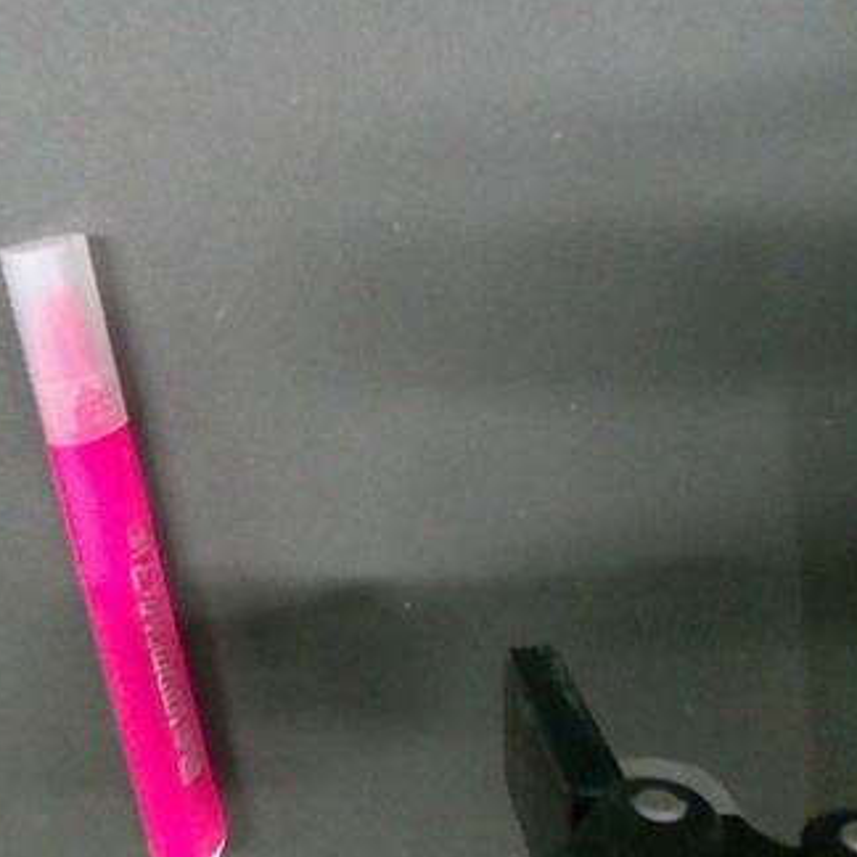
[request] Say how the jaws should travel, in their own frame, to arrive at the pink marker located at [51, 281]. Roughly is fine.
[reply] Left: 35 millimeters, then up: 71 millimeters, then forward: 26 millimeters.
